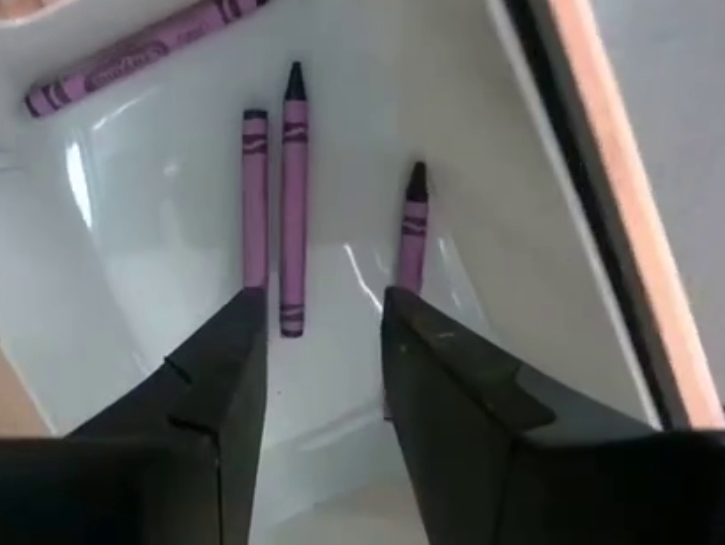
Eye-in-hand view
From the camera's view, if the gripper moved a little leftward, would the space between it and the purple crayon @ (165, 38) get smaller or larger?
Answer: Smaller.
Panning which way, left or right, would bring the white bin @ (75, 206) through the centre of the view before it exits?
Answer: Left.
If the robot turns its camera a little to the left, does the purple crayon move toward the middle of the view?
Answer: Yes.
